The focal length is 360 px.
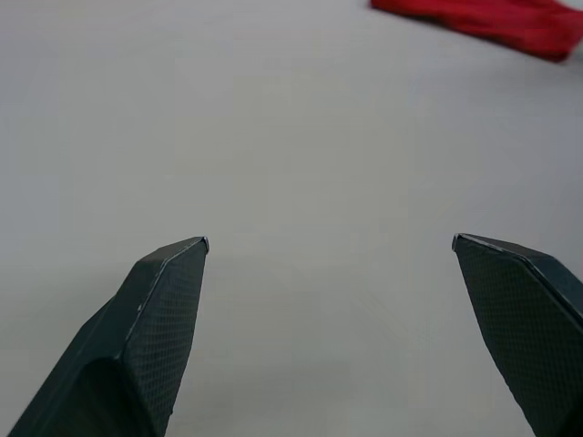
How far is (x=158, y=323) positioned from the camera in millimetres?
66

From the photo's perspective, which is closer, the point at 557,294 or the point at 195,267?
the point at 557,294

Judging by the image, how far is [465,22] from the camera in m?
0.421

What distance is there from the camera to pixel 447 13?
1.389 ft

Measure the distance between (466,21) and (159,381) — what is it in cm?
50.0

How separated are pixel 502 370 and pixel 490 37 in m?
0.455

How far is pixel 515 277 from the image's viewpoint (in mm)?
74

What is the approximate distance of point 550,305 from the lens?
0.209 ft

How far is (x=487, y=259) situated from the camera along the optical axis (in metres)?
0.084

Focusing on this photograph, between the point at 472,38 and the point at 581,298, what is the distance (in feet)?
1.462

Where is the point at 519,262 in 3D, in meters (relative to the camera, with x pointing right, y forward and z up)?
(0.047, 0.073, -0.009)

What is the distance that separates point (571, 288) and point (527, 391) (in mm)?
22

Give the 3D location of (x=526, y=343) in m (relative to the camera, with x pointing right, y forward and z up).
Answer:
(0.046, 0.070, -0.025)

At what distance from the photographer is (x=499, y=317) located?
0.258 ft

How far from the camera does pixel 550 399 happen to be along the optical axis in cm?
6.4

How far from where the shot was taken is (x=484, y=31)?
412 millimetres

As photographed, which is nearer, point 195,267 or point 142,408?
point 142,408

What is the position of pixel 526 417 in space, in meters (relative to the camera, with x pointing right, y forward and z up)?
(0.046, 0.069, -0.039)

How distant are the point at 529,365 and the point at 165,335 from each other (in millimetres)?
71
